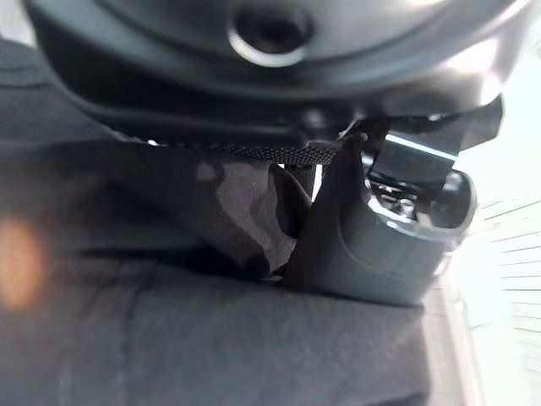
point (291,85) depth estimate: 4.5 cm
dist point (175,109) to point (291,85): 2.5 cm
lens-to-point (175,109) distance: 5.3 cm
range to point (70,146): 6.5 cm
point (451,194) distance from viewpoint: 6.3 cm
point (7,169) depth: 5.4 cm
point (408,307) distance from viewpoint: 6.1 cm
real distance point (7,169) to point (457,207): 10.1 cm
